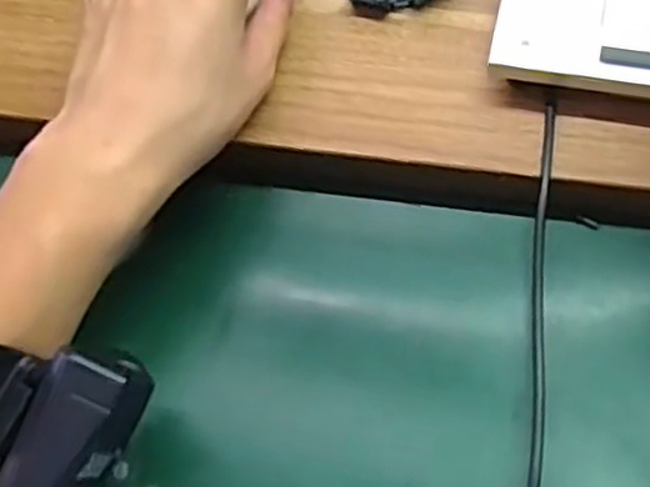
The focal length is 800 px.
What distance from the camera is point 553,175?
0.346 meters

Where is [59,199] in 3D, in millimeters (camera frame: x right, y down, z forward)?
(-97, -18, 319)

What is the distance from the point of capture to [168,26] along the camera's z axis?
0.334 metres

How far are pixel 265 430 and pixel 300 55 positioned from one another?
0.175m

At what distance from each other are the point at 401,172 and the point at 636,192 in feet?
0.348

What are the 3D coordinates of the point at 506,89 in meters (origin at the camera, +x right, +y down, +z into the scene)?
(0.086, -0.073, 0.366)

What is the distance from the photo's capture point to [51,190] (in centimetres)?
32.0

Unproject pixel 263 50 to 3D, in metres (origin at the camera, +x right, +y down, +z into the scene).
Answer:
(-0.028, -0.090, 0.373)

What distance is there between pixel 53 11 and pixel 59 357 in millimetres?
212

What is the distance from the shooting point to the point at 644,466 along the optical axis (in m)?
0.314

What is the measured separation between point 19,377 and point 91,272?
4.4 centimetres

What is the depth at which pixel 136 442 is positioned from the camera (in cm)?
35.9

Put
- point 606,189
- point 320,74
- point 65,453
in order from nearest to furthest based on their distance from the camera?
point 65,453 < point 606,189 < point 320,74

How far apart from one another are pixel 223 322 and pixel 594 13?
8.55 inches

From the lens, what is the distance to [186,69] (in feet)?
1.104

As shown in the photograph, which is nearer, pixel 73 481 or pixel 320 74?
pixel 73 481

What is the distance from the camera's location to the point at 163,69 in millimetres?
333

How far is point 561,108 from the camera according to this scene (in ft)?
1.162

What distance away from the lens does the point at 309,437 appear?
1.128ft

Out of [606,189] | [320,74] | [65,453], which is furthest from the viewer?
[320,74]

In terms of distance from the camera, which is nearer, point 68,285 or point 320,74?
point 68,285

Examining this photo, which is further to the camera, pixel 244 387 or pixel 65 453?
pixel 244 387

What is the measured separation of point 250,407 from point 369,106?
141 mm
